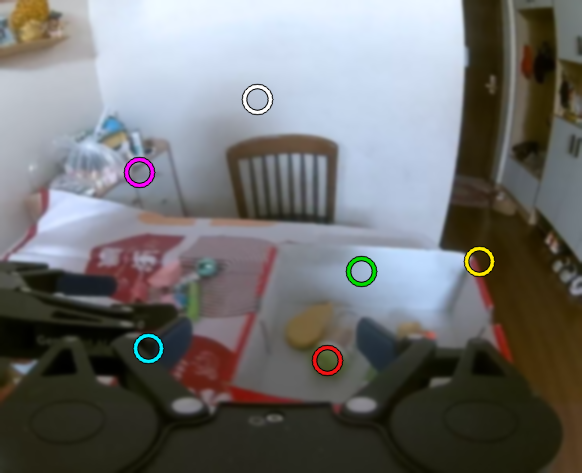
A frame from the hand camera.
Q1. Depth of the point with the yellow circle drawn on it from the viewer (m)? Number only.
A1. 1.609

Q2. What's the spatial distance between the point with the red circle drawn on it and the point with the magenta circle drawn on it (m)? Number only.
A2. 1.052

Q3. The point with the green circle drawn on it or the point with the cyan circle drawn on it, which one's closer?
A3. point with the cyan circle drawn on it

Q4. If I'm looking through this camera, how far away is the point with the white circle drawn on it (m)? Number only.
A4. 1.094

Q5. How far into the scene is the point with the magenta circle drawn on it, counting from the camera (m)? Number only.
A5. 1.047

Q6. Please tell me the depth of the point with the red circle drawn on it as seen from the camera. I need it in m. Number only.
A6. 0.319

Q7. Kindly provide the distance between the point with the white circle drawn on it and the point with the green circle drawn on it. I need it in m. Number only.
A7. 0.949

